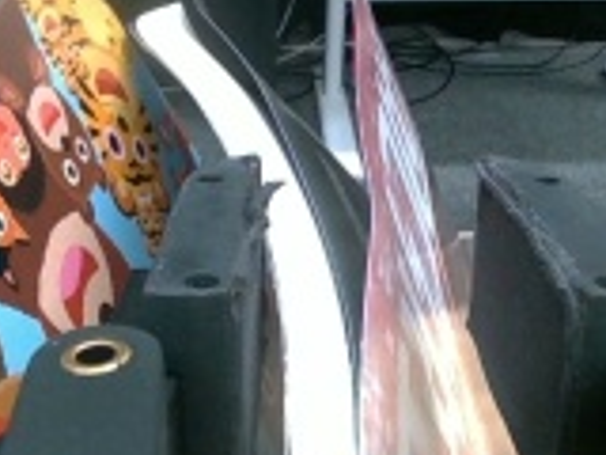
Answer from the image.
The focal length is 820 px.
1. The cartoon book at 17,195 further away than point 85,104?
No.
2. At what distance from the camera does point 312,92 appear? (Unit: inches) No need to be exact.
The camera is 76 in from point 312,92.
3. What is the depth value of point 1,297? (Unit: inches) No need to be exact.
5 in from the camera.
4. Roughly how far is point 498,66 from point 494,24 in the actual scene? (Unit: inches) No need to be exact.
Best guess: 5 in.
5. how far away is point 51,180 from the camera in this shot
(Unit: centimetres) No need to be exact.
I'd estimate 16 cm.
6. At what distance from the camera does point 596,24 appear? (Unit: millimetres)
Point 596,24 sits about 2103 mm away.
